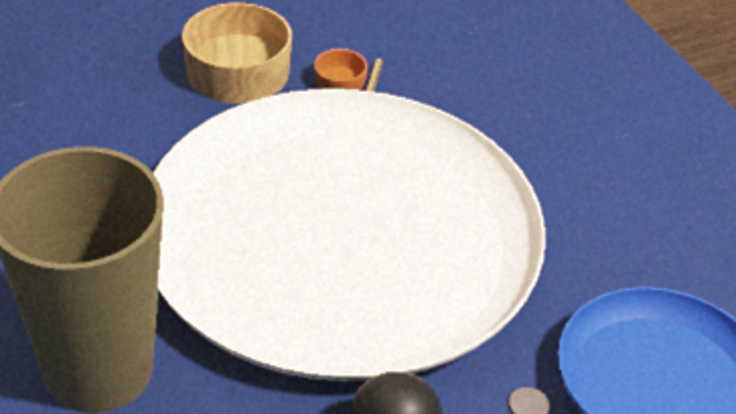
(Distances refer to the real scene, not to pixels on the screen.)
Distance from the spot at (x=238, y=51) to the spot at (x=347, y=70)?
7.0 cm.
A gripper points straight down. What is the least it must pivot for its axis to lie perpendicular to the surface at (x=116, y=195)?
84 deg.
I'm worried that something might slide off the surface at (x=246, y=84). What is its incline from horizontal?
88 deg.
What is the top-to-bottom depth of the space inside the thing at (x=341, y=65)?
1.2 cm.
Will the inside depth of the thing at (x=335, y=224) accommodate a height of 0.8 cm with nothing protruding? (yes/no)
Yes.
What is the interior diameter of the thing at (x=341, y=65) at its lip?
3.0 cm.
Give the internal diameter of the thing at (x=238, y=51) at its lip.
6.3 cm.
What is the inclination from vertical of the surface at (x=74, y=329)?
6 deg.
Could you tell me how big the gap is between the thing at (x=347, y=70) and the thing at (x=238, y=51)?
1.6 cm.
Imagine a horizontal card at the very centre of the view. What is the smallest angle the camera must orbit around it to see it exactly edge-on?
44 deg.
